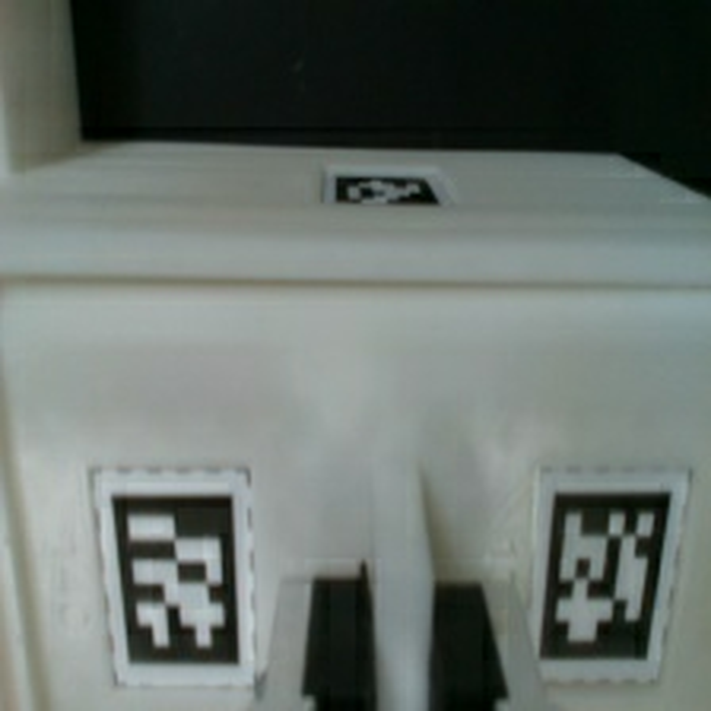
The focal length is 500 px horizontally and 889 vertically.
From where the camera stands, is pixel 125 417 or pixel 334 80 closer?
pixel 125 417

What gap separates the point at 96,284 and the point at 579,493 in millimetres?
78

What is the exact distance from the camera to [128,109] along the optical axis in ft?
0.396

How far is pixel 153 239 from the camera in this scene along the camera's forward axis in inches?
2.91

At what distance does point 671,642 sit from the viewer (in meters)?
0.090

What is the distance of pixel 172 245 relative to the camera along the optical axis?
0.074 metres

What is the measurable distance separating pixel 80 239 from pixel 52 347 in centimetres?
1.1

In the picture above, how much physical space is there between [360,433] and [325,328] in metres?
0.011

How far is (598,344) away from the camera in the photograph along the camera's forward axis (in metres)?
0.078

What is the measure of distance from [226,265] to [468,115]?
2.93 inches

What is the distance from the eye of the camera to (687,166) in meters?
0.132

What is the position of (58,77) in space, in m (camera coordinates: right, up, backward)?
(-0.056, 0.028, -0.093)

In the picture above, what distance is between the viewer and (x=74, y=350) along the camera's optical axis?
77 millimetres

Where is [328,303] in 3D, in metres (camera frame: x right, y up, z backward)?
(-0.005, 0.004, -0.076)

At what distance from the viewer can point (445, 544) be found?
72mm

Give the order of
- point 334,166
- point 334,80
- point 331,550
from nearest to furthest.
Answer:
1. point 331,550
2. point 334,166
3. point 334,80
